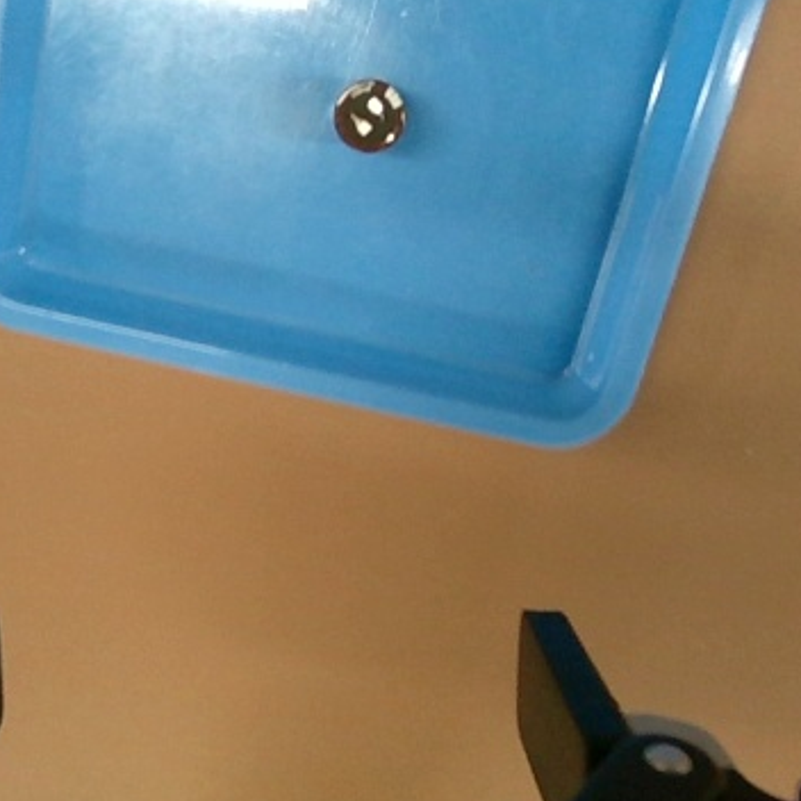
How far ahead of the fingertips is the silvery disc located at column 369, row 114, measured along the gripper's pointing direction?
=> 22.0 cm
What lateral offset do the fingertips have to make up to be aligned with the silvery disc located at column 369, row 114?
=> 3.3 cm to the right
